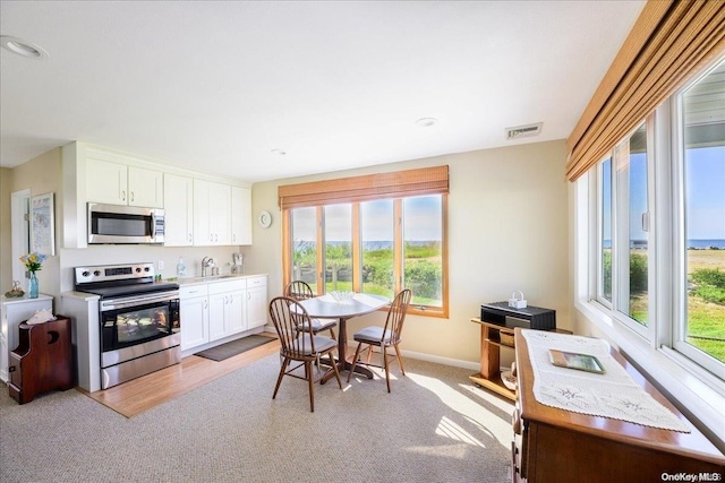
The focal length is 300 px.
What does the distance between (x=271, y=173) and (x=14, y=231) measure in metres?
3.27

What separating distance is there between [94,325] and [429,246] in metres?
3.47

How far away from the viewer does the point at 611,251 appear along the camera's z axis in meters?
2.22

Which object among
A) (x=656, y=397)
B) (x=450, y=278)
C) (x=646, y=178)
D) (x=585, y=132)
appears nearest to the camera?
(x=656, y=397)

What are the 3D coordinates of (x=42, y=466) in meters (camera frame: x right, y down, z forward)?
(-1.99, 1.40, 1.88)

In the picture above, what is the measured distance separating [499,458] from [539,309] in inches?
52.1

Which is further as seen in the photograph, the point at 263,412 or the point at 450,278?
the point at 450,278

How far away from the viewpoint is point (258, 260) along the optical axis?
4.83 m

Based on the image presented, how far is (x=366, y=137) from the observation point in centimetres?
282

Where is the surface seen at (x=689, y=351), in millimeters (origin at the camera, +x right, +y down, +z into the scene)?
(1401, 471, 1296)

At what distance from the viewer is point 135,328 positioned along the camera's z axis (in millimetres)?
3152

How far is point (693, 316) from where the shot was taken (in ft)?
4.33

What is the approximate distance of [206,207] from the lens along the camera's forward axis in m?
4.23

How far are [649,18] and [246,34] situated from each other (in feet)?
5.51

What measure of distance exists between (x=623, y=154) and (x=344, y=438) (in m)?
2.70

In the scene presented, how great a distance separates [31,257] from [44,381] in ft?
4.01

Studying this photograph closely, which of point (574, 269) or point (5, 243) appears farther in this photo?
point (5, 243)

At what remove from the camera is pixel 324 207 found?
4281 millimetres

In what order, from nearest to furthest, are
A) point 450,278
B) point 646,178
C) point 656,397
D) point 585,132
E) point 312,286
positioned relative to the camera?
point 656,397
point 646,178
point 585,132
point 450,278
point 312,286

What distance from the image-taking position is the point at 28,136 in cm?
273

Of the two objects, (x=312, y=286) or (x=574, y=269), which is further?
(x=312, y=286)

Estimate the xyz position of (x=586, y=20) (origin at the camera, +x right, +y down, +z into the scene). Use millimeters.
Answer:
(991, -978, 1339)

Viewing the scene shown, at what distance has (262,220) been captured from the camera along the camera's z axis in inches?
187
